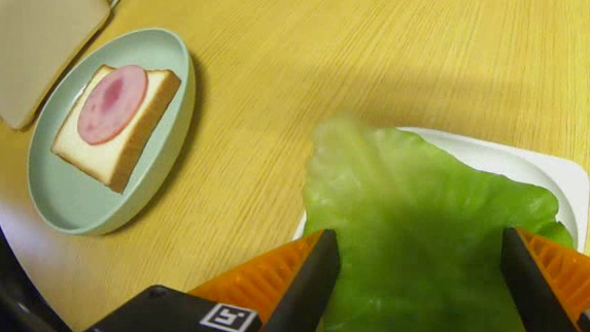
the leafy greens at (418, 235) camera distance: 15cm
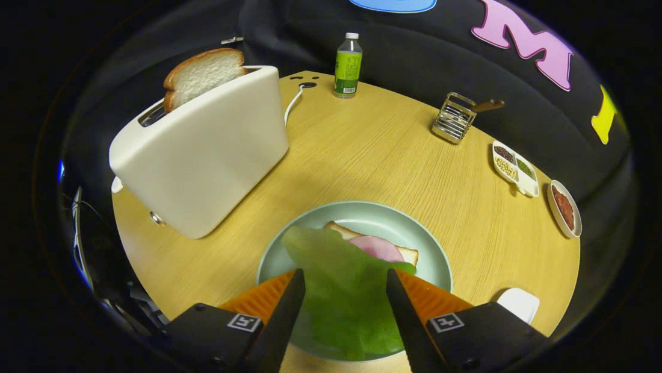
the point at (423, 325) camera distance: 6cm
